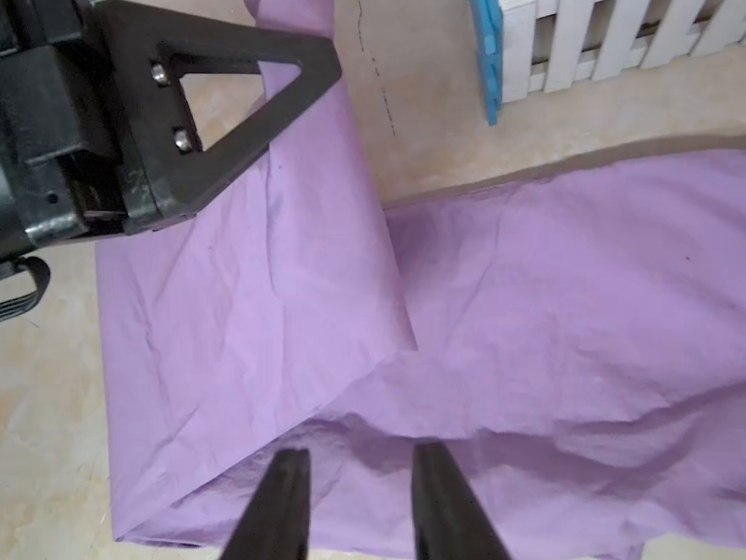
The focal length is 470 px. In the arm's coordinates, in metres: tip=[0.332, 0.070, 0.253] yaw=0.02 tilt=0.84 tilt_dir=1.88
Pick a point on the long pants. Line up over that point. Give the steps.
Long pants: pixel (622, 312)
Spot straight below the gripper: (460, 422)
Gap right in the image: about 0.105 m
Gap up in the image: about 0.063 m
Image right, in the arm's axes = (cos(yaw), sin(yaw)) = (cos(0.02), sin(0.02)) = (1.000, 0.020)
Image up, in the arm's axes = (-sin(yaw), cos(yaw)) = (-0.020, 1.000)
Move = gap right * image right + gap up * image up = 0.105 * (1.000, 0.020) + 0.063 * (-0.020, 1.000) = (0.104, 0.065) m
New position = tip + move = (0.332, 0.070) + (0.104, 0.065) = (0.436, 0.135) m
Length of the move = sqrt(0.104^2 + 0.065^2) = 0.123 m
Lined up already (within 0.02 m)? 0.123 >= 0.02, so no
